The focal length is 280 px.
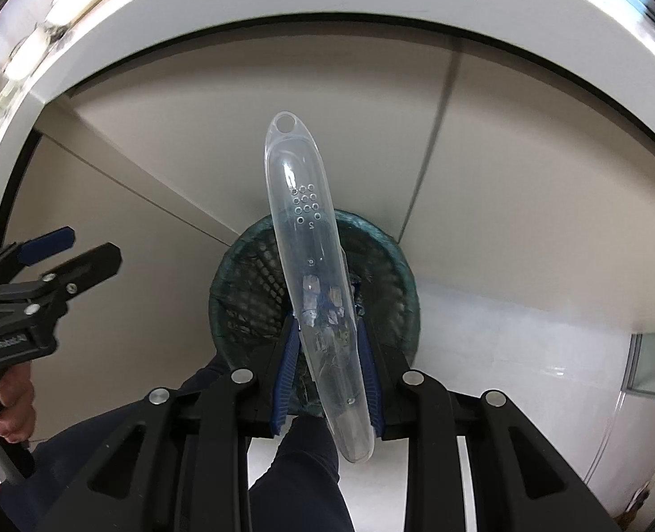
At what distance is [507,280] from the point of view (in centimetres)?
41.8

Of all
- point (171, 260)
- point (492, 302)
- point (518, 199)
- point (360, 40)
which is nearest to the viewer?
point (360, 40)

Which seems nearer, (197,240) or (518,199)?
(518,199)

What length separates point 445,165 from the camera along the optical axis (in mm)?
185

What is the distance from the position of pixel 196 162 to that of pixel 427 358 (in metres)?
0.76

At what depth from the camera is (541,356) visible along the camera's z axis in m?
0.68

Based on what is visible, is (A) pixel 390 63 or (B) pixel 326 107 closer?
(A) pixel 390 63

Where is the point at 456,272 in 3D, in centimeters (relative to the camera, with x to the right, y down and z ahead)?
(23.8, 1.2, 47.0)

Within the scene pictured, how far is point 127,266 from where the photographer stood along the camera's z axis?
393 millimetres

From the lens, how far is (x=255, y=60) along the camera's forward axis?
0.411 feet

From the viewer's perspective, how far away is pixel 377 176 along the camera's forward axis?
23.8 centimetres

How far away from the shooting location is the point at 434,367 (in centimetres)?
73.8

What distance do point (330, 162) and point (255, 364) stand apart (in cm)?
19.9

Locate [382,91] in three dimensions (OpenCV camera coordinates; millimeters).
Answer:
(31, -100, 134)

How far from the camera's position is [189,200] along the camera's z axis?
1.684 feet

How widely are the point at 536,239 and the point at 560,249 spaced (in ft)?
0.13

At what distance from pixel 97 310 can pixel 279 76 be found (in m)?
0.45

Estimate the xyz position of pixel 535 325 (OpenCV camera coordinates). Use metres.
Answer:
(0.675, 0.200, 0.694)

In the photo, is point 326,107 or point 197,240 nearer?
point 326,107

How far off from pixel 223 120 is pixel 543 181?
0.26 meters

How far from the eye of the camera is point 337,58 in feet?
0.38

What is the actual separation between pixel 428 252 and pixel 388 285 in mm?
85

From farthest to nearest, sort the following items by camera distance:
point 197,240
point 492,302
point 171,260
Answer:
point 492,302 → point 197,240 → point 171,260
